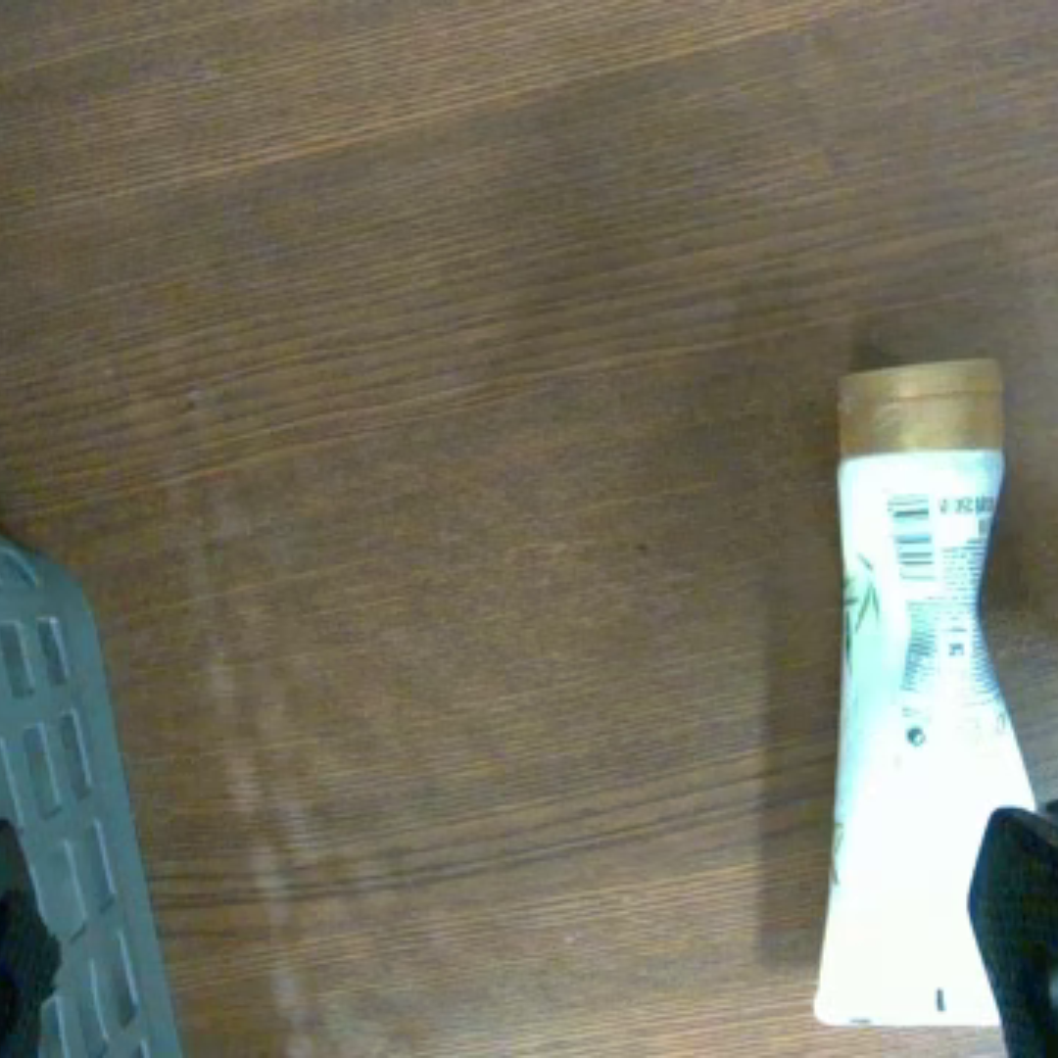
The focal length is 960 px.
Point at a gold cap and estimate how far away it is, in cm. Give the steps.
Location: (912, 409)
Opposite edges: (838, 412), (1000, 403)
Span in the image = sqrt((1000 - 838)**2 + (412 - 403)**2) = 162 px
Real span ~ 4.8 cm
Distance from the camera = focal length * real span / span in the image = 960 * 4.8 / 162 = 28.4 cm
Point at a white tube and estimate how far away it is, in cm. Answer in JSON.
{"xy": [933, 768], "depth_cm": 29.7}
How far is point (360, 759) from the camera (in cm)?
35.2
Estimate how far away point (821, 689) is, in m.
0.33
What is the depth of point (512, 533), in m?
0.34
